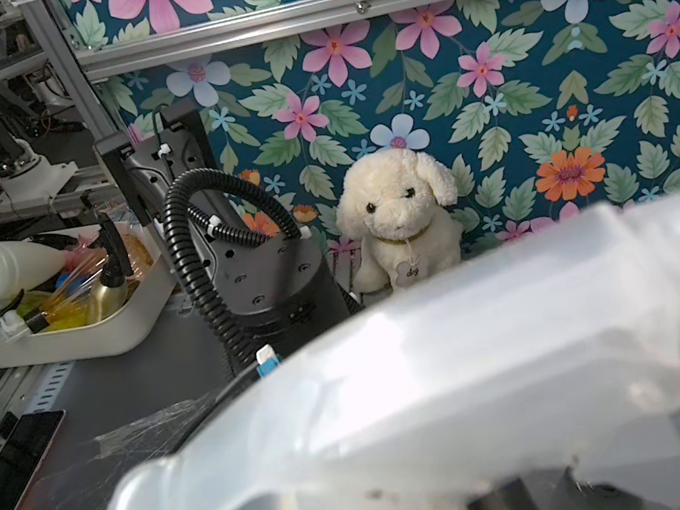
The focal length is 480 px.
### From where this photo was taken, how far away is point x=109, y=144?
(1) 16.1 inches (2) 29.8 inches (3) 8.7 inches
(1) 16.1 inches

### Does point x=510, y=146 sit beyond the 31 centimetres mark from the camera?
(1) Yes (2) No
(1) Yes

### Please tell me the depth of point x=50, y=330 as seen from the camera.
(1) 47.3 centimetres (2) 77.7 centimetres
(2) 77.7 centimetres

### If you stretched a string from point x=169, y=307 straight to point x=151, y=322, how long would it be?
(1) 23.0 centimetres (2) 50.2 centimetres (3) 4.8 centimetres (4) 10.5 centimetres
(3) 4.8 centimetres

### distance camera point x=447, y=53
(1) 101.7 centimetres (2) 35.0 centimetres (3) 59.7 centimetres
(3) 59.7 centimetres

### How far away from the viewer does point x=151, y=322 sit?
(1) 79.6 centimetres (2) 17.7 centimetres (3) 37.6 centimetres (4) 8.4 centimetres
(1) 79.6 centimetres

